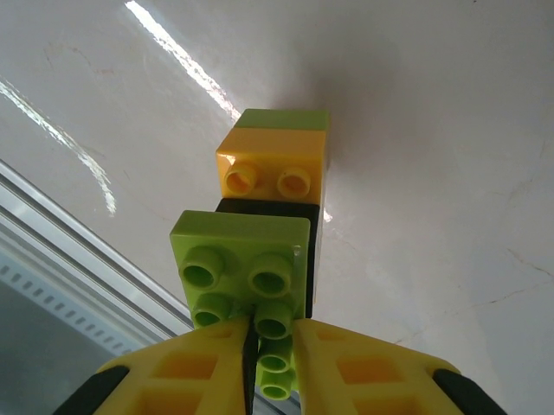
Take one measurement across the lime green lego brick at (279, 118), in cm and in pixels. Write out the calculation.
Real size: about 3.1 cm
Endpoints: (240, 117), (329, 120)
Size in pixels = sqrt((329 - 240)^2 + (120 - 117)^2) = 89 px
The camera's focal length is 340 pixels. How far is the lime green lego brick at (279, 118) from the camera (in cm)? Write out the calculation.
Depth = focal length * real size / size in pixels = 340 * 3.1 / 89 = 11.8 cm
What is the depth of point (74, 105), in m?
0.186
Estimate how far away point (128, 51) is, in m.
0.164
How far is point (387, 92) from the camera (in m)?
0.154
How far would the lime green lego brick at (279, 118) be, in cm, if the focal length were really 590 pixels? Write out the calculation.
Depth = focal length * real size / size in pixels = 590 * 3.1 / 89 = 20.6 cm
